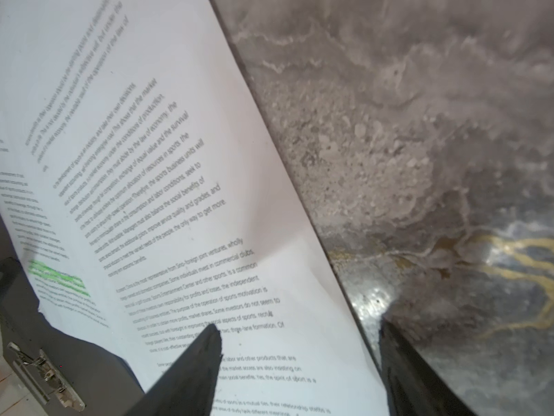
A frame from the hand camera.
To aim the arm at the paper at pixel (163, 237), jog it 78 millimetres left and 10 millimetres up.
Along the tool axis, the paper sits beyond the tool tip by 52 millimetres.
